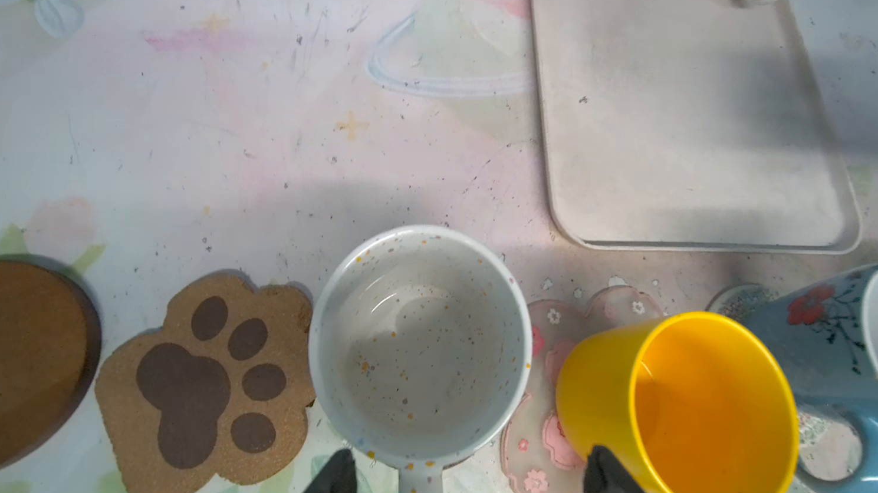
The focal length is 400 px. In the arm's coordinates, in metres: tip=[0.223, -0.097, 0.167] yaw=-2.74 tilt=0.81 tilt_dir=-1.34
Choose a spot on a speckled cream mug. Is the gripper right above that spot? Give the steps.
Speckled cream mug: at (422, 323)
Where the gripper would land: (417, 415)
Error right in the picture: about 0.000 m
Error up in the picture: about 0.051 m
Picture right, in the arm's axes = (cos(yaw), sin(yaw)) = (cos(-2.74), sin(-2.74)) = (-0.920, -0.391)
Picture up, in the arm's axes = (-sin(yaw), cos(yaw)) = (0.391, -0.920)
Move = error right * picture right + error up * picture up = 0.000 * (-0.920, -0.391) + 0.051 * (0.391, -0.920) = (0.020, -0.047) m
New position = tip + move = (0.223, -0.097) + (0.020, -0.047) = (0.243, -0.144) m
Distance to move = sqrt(0.020^2 + (-0.047)^2) = 0.051 m
Lined up (within 0.02 m)? 0.051 >= 0.02, so no
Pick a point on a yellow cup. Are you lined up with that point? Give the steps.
Yellow cup: at (693, 428)
Where the gripper would land: (417, 415)
Error right in the picture: about 0.157 m
Error up in the picture: about -0.007 m
Picture right, in the arm's axes = (cos(yaw), sin(yaw)) = (cos(-2.74), sin(-2.74)) = (-0.920, -0.391)
Picture up, in the arm's axes = (-sin(yaw), cos(yaw)) = (0.391, -0.920)
Move = error right * picture right + error up * picture up = 0.157 * (-0.920, -0.391) + (-0.007) * (0.391, -0.920) = (-0.147, -0.055) m
New position = tip + move = (0.223, -0.097) + (-0.147, -0.055) = (0.076, -0.152) m
Distance to move = sqrt((-0.147)^2 + (-0.055)^2) = 0.157 m
Lined up (within 0.02 m)? 0.157 >= 0.02, so no
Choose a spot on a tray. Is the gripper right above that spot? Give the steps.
Tray: at (693, 155)
Where the gripper would land: (417, 415)
Error right in the picture: about 0.227 m
Error up in the picture: about 0.187 m
Picture right, in the arm's axes = (cos(yaw), sin(yaw)) = (cos(-2.74), sin(-2.74)) = (-0.920, -0.391)
Picture up, in the arm's axes = (-sin(yaw), cos(yaw)) = (0.391, -0.920)
Move = error right * picture right + error up * picture up = 0.227 * (-0.920, -0.391) + 0.187 * (0.391, -0.920) = (-0.136, -0.261) m
New position = tip + move = (0.223, -0.097) + (-0.136, -0.261) = (0.087, -0.358) m
Distance to move = sqrt((-0.136)^2 + (-0.261)^2) = 0.294 m
Lined up (within 0.02 m)? 0.294 >= 0.02, so no
